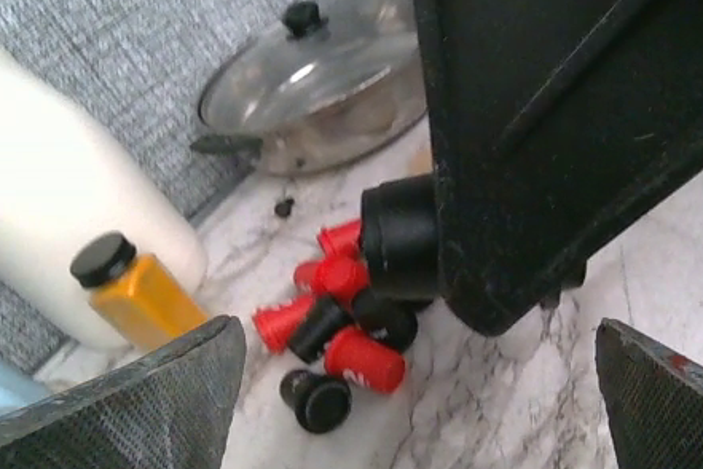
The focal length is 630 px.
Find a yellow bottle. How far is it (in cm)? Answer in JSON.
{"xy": [134, 292], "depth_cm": 42.2}
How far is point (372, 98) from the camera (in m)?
0.546
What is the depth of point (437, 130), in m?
0.105
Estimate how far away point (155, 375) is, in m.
0.104
